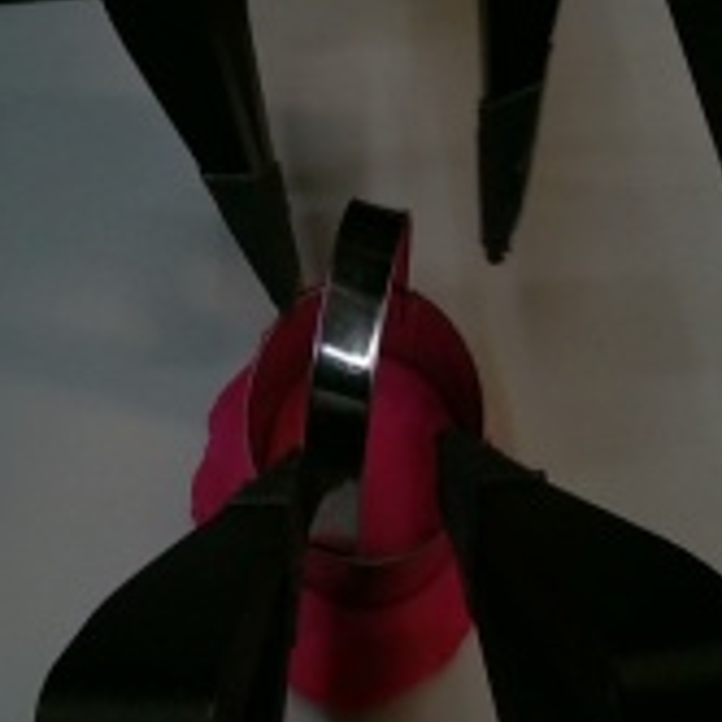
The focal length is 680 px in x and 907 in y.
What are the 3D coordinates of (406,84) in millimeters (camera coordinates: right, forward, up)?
(16, 237, 72)

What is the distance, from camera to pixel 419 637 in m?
0.149

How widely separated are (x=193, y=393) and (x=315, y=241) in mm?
52

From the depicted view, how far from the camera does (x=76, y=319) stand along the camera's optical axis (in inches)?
8.00

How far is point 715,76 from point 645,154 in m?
0.041

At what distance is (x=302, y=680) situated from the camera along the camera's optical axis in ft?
0.484

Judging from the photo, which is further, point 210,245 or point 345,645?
point 210,245

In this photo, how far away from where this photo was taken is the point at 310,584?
14.3 cm

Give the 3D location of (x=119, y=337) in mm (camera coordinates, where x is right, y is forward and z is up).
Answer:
(-72, 201, 5)

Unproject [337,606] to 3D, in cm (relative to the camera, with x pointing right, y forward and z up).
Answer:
(-0.5, 14.5, -4.0)

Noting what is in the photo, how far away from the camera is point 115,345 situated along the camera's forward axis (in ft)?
0.656

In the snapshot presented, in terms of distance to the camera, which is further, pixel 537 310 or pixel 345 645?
pixel 537 310

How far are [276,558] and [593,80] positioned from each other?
189 mm

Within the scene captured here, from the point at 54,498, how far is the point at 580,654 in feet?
0.493

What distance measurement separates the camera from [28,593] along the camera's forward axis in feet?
0.568

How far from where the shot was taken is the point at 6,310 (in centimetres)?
20.4

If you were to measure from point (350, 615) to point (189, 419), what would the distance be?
0.071 meters

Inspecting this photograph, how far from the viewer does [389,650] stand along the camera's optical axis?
0.148m

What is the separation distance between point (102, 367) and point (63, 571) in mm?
46

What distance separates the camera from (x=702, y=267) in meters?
0.211
